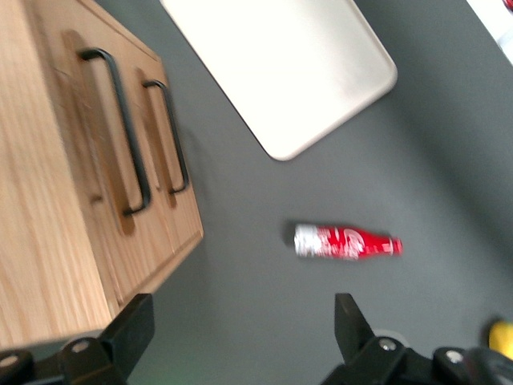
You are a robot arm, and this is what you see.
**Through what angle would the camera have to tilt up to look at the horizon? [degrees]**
approximately 83°

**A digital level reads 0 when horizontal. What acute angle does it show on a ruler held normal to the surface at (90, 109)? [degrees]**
approximately 1°

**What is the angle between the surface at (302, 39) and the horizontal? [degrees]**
approximately 0°

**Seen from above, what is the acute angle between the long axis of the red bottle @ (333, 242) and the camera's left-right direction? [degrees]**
approximately 2°

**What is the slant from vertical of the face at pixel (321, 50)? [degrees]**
approximately 90°

